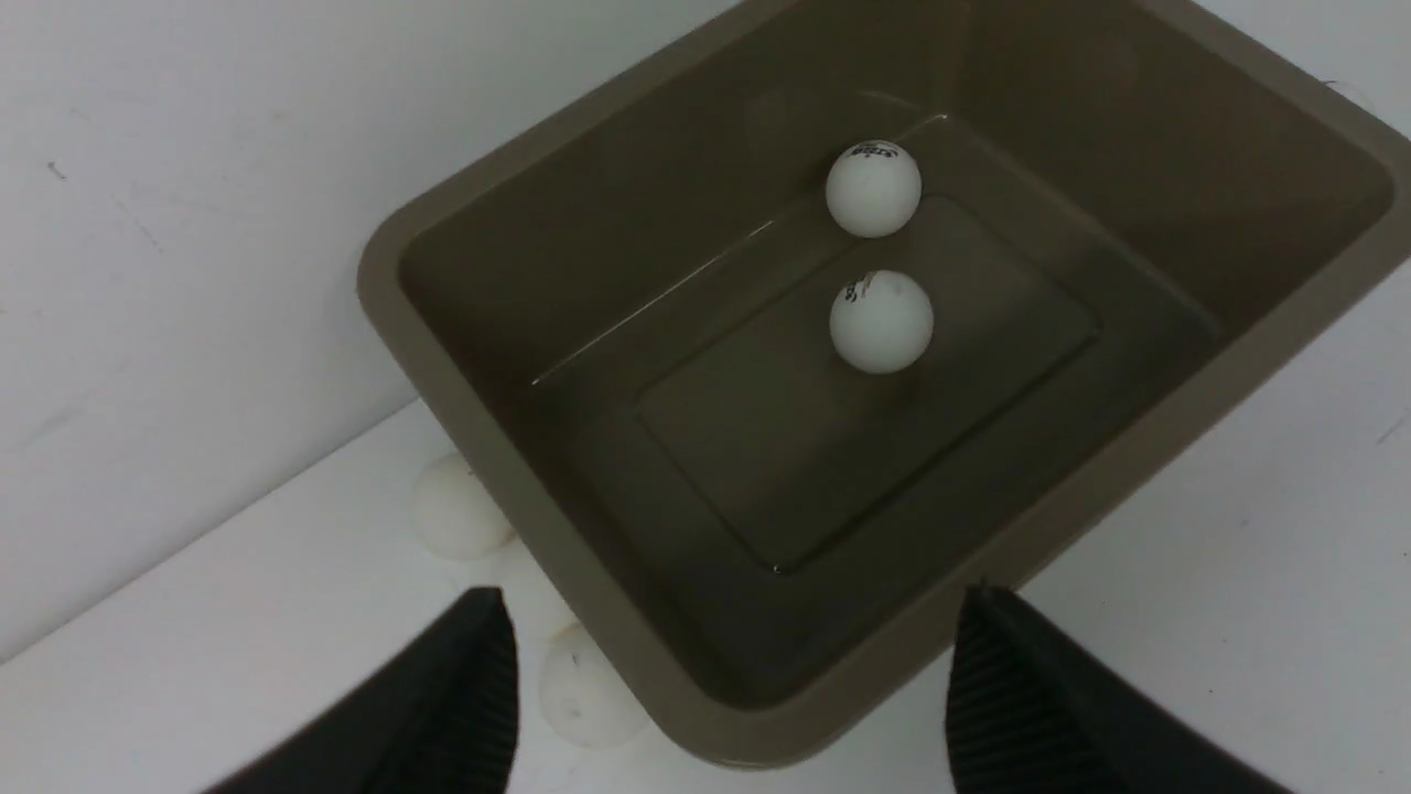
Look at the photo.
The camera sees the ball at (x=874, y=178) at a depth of 396 millimeters.
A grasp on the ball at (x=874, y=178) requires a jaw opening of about 38 millimeters.
